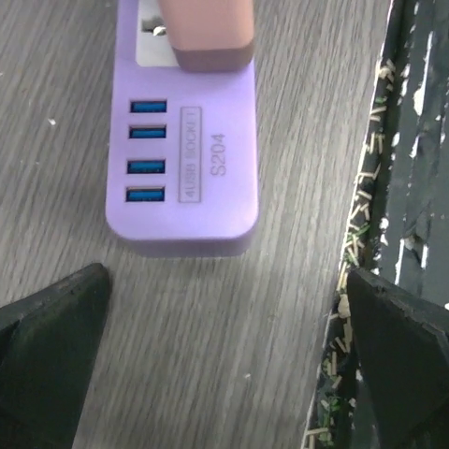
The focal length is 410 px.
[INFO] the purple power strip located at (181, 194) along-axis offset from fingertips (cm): 0.8
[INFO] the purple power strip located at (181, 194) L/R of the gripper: left
